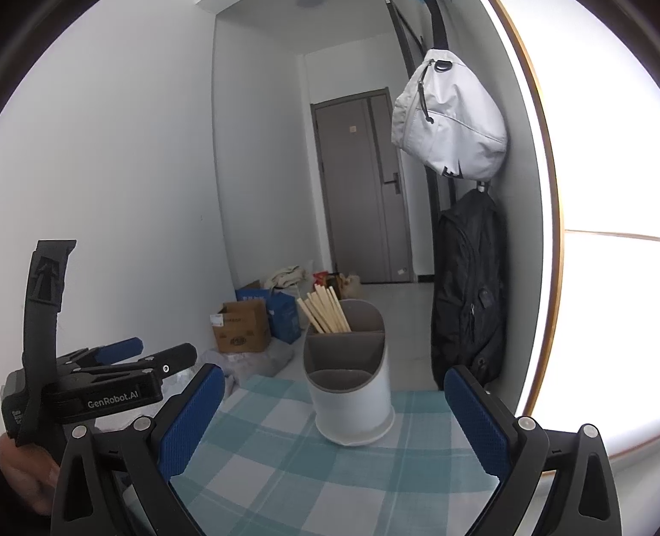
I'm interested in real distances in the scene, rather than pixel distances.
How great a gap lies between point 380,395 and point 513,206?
0.396 m

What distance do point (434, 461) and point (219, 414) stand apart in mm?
352

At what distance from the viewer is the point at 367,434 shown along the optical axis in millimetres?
290

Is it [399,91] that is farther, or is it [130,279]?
[399,91]

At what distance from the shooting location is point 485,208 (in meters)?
0.465

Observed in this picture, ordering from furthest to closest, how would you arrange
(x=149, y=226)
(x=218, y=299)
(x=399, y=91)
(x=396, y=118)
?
1. (x=399, y=91)
2. (x=218, y=299)
3. (x=149, y=226)
4. (x=396, y=118)

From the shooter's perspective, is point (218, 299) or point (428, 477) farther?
point (218, 299)

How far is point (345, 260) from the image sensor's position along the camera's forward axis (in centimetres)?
282.2

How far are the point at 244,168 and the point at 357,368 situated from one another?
1685mm

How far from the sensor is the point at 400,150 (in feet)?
7.640

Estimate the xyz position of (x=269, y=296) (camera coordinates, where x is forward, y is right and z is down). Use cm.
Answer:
(144.0, -33.7, 15.8)

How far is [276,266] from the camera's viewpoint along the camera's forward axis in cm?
199.8

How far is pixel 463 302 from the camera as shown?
0.464 m

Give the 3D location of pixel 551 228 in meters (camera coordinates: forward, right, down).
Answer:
(0.265, 0.301, -0.062)

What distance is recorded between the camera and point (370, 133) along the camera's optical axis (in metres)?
2.396

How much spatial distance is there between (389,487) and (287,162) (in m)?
2.375

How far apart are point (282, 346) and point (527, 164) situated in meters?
1.330

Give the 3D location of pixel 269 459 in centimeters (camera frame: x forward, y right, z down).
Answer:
(28.3, -8.5, 25.7)

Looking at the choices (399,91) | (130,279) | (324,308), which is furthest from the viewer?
(399,91)

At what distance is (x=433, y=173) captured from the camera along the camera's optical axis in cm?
95.0

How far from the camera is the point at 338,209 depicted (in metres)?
2.712

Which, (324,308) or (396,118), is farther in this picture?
(396,118)

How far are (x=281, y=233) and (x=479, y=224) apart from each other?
177.6 cm
